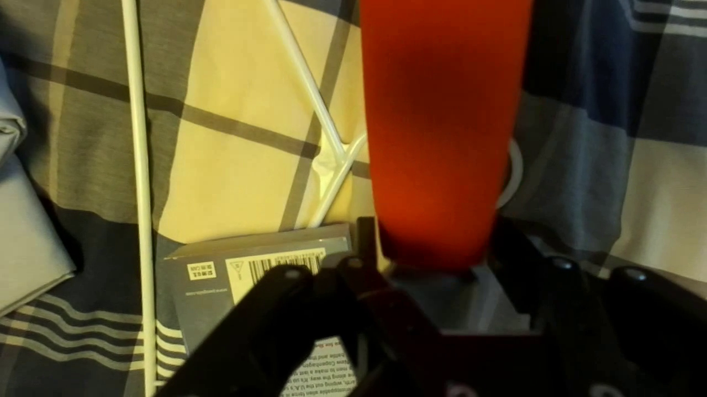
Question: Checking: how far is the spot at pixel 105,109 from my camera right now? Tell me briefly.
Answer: Roughly 9.6 inches.

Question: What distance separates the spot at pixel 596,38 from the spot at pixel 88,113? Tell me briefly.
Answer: About 11.9 inches apart.

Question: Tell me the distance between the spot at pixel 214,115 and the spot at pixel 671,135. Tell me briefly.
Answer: ~10.7 inches

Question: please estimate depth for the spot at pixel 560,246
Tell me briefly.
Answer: Roughly 10.1 inches from the viewpoint.

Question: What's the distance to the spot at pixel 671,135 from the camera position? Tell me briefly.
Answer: 9.4 inches or so.

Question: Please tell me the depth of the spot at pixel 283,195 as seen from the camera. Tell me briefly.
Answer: Looks like 10.0 inches.

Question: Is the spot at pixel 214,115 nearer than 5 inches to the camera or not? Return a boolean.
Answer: False

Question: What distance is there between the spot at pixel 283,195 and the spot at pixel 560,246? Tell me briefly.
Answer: Close to 7.0 inches.

